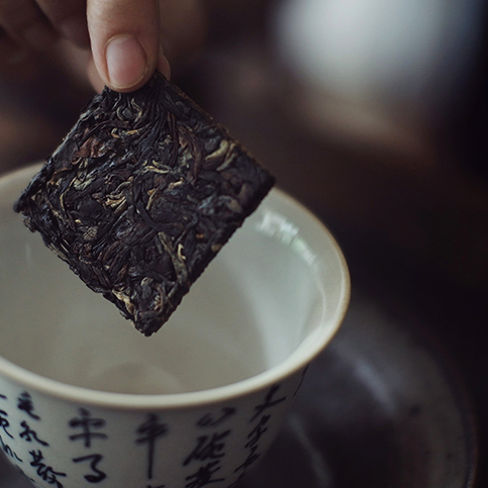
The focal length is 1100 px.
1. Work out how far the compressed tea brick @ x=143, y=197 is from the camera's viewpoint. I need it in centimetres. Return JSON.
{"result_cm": 22.5}
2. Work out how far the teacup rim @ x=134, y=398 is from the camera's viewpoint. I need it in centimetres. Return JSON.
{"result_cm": 19.6}
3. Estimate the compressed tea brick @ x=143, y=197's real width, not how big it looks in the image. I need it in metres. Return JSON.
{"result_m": 0.039}
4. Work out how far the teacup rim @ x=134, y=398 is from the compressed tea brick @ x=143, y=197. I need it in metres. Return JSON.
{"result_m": 0.046}
